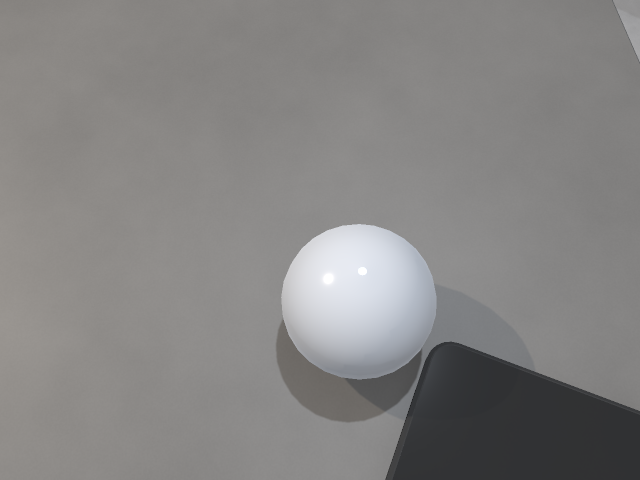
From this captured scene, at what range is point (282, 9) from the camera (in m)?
0.33

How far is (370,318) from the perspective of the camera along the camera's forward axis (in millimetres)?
202

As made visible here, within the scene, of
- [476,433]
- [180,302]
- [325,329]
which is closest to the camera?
[325,329]

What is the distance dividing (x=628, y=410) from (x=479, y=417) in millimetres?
56

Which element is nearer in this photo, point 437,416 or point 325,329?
point 325,329

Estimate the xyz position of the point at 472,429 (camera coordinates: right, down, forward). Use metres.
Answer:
(0.056, 0.070, 0.229)

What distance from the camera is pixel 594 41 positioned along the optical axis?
1.047 feet

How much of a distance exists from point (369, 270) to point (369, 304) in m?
0.01

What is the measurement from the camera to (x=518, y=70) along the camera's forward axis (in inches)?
12.27

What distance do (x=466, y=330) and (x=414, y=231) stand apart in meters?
0.05

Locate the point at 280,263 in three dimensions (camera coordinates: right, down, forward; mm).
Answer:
(-17, 10, 268)

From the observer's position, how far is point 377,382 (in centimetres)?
24.5

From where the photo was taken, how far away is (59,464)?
0.765 feet

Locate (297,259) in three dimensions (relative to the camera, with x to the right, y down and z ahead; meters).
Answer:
(-0.008, 0.007, 0.221)

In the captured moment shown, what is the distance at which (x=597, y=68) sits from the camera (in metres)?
0.31

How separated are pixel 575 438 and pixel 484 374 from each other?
3.9 centimetres

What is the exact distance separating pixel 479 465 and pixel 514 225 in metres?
0.10

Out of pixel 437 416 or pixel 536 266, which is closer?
pixel 437 416

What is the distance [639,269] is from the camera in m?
0.27

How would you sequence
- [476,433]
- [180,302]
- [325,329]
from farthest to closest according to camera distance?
[180,302] > [476,433] > [325,329]

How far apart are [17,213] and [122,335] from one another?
0.259ft

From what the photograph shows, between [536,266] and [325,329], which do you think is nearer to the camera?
[325,329]

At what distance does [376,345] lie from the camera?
0.671 feet
